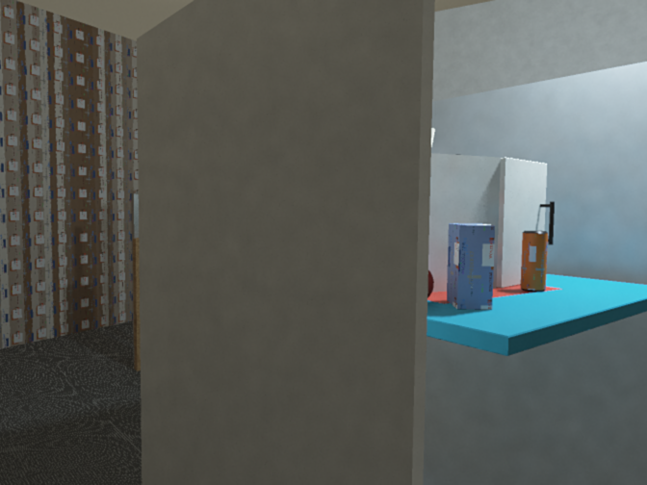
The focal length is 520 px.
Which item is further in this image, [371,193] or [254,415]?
[254,415]

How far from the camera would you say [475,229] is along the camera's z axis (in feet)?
3.006

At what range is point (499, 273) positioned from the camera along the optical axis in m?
1.178

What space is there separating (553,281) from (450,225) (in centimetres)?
48.0

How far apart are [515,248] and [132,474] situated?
1.686m

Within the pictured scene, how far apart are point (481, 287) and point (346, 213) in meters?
0.376

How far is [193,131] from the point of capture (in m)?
1.003

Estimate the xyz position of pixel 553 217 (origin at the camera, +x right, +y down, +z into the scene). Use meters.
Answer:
(0.561, -0.060, 1.257)

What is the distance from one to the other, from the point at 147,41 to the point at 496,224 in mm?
884

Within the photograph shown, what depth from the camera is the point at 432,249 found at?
3.647ft

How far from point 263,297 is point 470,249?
37.6 centimetres

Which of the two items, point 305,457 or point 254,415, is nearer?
point 305,457

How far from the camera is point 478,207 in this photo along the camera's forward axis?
3.771 ft

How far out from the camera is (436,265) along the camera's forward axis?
44.01 inches

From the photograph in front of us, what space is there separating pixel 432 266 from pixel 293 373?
465mm

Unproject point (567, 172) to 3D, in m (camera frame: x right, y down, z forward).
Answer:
(0.703, -0.201, 1.482)

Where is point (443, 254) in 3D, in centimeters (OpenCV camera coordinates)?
(26.1, 2.6, 112.2)

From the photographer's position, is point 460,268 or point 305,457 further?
point 460,268

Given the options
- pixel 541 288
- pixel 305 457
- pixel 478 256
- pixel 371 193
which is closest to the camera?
pixel 371 193

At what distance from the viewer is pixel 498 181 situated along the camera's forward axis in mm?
1164

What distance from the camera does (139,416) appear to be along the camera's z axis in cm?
257.7

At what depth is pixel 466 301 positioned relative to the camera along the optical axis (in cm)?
92.5

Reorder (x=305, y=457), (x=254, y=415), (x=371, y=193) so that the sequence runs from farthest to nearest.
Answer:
(x=254, y=415) → (x=305, y=457) → (x=371, y=193)
